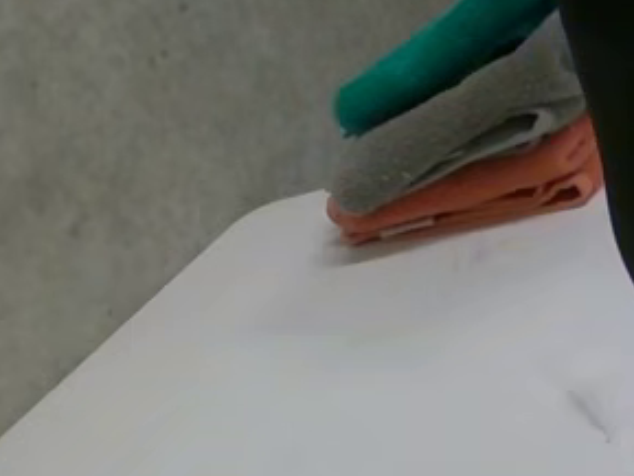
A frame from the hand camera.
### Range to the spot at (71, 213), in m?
0.823 m

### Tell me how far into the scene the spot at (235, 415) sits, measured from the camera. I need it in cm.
56.2 cm

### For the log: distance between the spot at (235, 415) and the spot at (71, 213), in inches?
13.8 in

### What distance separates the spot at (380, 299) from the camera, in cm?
62.8 cm

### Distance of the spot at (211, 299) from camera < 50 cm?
nope

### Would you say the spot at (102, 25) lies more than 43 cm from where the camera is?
yep

